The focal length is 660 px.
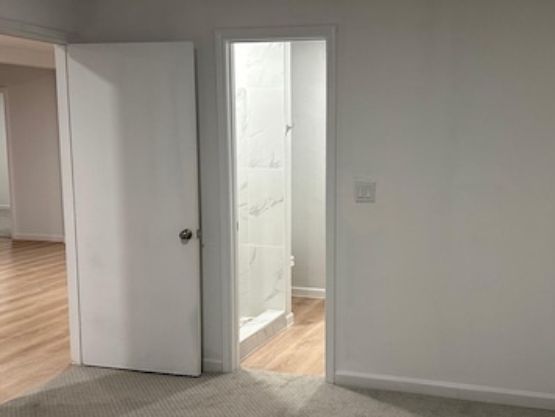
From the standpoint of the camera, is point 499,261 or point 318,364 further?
point 318,364

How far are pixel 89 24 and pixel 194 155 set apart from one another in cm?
110

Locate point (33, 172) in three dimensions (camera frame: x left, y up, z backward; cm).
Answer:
(328, 47, -928)

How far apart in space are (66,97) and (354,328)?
223 cm

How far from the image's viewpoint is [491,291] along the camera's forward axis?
3.44 metres

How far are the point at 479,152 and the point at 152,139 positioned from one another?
1.89 meters

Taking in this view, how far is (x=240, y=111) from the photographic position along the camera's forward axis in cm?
475

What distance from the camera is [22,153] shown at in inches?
368

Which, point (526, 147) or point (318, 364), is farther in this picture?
point (318, 364)

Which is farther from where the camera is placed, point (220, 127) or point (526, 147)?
point (220, 127)

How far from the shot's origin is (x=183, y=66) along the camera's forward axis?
3876mm

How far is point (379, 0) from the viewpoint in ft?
11.5

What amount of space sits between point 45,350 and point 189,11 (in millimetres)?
2481

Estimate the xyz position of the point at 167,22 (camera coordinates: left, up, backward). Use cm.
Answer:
(64, 110, -403)

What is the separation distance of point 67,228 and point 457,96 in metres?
2.53

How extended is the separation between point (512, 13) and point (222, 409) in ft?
8.41

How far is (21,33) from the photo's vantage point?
378 cm

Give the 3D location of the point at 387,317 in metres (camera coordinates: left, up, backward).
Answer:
(-0.63, -0.63, -3.70)

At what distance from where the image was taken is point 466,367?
11.7 feet

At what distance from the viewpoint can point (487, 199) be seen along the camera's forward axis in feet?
11.1

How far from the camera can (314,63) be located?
5827mm
